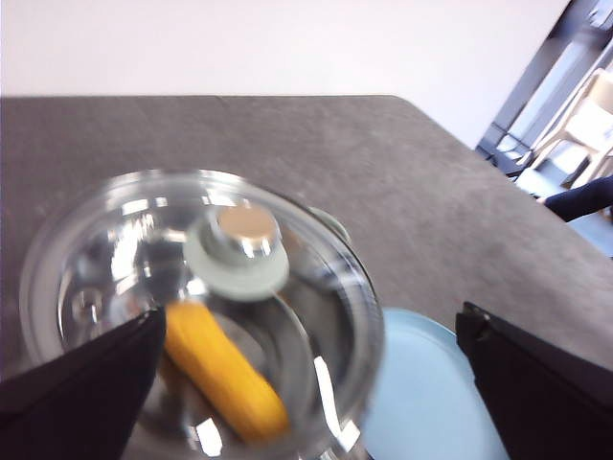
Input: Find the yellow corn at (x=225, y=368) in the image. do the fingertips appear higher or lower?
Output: Higher.
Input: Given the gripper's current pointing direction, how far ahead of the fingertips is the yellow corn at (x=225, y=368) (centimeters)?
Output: 14.4 centimeters.
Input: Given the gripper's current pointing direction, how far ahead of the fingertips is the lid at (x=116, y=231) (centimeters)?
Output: 19.1 centimeters.
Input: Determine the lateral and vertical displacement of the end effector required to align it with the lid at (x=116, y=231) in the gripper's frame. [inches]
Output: Left: 5.8 inches, down: 1.7 inches.
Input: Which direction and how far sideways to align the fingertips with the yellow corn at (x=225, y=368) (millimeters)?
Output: Left: 63 millimeters.
